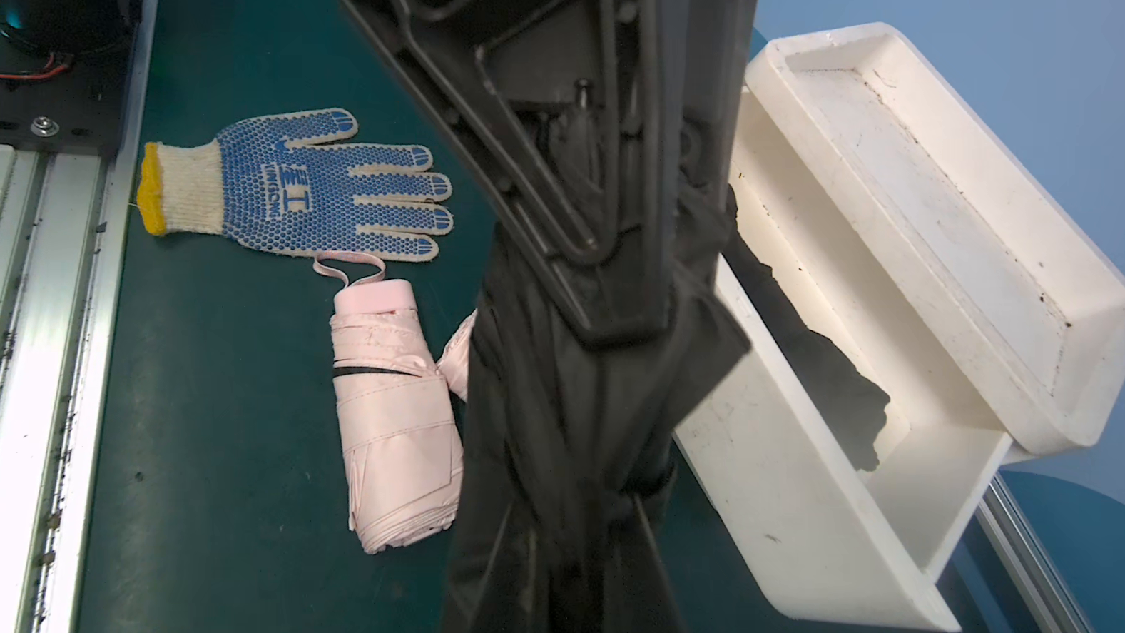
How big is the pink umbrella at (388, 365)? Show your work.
Physical size ≈ 20.4 cm
Edges: (374, 256), (413, 543)
Size in pixels = √((413 − 374)² + (543 − 256)²) = 290 px
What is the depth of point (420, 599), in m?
0.298
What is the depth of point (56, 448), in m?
0.262
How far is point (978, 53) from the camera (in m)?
0.532
